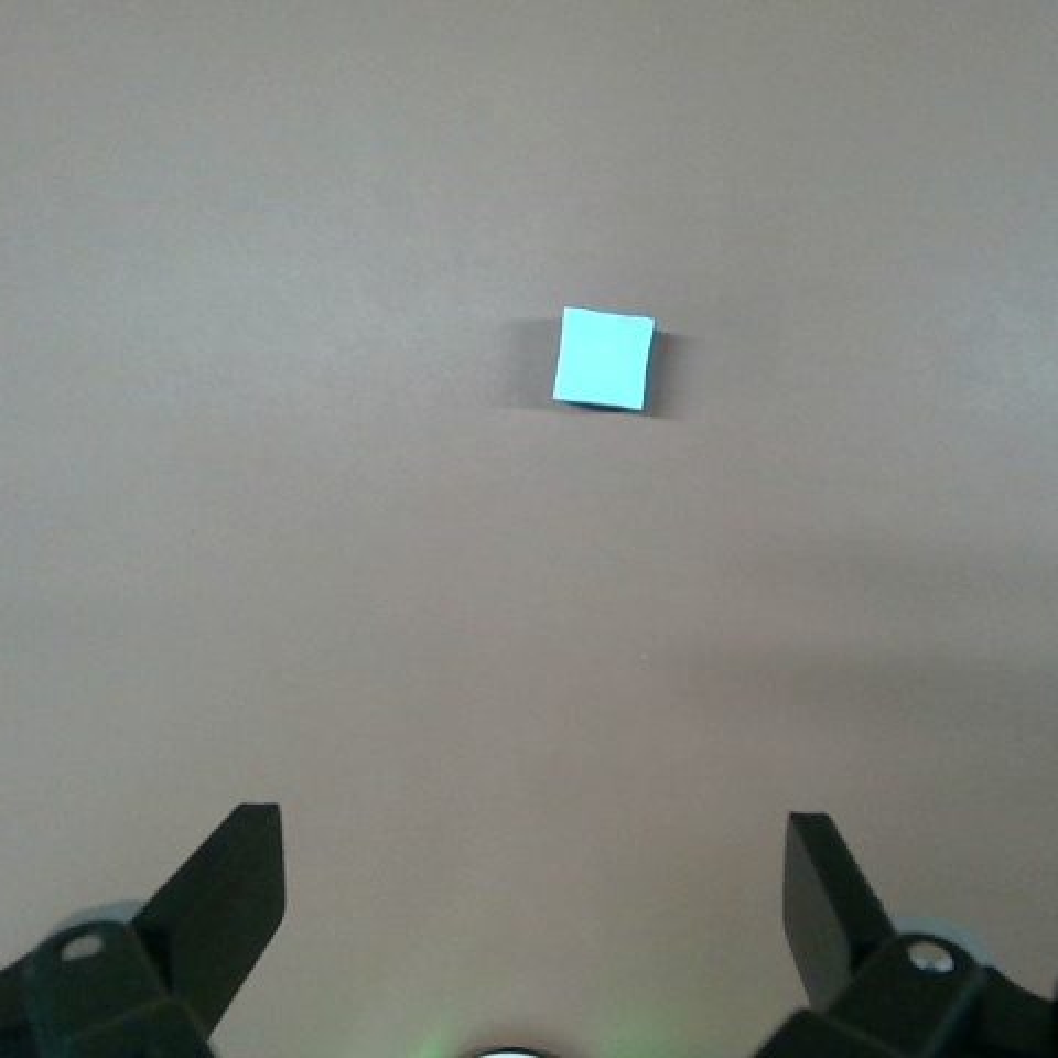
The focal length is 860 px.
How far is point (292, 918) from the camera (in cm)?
67.8
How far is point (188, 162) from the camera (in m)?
0.608
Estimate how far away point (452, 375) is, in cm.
61.8
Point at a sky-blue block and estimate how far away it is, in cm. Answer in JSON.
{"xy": [605, 353], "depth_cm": 55.2}
